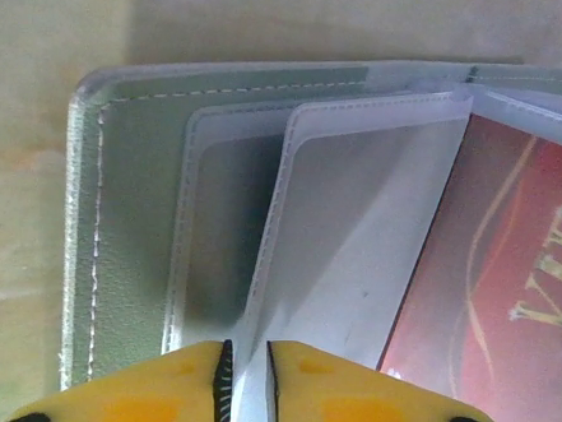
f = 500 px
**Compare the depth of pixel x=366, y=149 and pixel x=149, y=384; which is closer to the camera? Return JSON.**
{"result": "pixel x=149, y=384"}

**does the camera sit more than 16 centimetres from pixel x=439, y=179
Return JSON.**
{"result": false}

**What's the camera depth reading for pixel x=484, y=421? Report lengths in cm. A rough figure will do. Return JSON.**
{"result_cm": 7}

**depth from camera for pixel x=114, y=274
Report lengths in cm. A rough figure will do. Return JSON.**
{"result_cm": 8}

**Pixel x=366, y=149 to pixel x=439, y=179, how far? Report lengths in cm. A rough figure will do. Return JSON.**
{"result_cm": 3}

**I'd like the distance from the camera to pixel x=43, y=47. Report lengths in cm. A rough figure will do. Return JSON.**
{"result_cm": 6}

